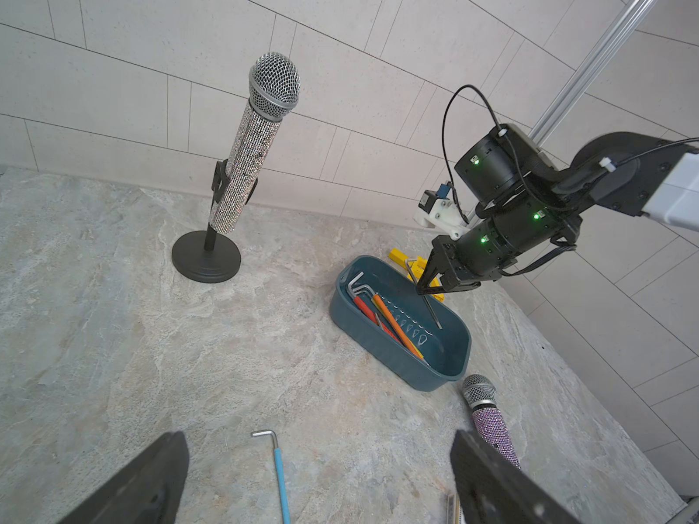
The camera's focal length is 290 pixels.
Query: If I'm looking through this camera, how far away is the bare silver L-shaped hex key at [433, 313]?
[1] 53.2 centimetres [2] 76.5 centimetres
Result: 1
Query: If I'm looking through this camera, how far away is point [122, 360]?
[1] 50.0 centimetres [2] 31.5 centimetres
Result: 2
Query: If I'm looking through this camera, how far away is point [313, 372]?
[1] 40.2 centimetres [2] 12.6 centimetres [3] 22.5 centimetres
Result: 1
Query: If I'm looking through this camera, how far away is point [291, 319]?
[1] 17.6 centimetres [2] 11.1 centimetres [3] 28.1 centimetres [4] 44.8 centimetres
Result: 4
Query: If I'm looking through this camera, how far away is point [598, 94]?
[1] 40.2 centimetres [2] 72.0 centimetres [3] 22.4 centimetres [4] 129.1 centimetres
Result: 2
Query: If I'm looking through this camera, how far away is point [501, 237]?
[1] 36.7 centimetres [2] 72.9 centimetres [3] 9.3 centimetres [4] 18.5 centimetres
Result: 1
